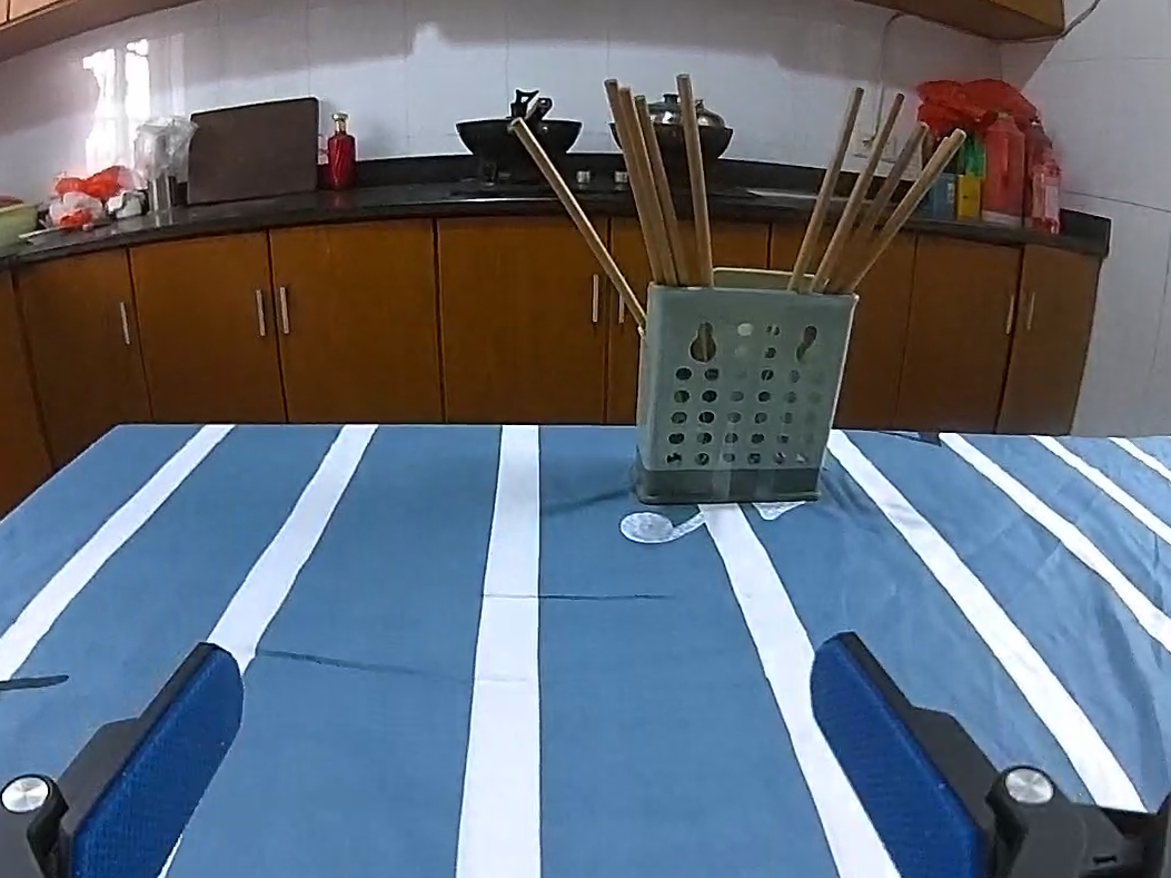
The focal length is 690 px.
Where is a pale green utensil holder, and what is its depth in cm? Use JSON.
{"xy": [742, 361], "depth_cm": 40.2}
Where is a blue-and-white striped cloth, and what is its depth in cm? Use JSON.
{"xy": [532, 862], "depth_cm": 20.3}
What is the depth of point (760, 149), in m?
1.904
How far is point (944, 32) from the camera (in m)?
1.725
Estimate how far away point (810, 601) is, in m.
0.339
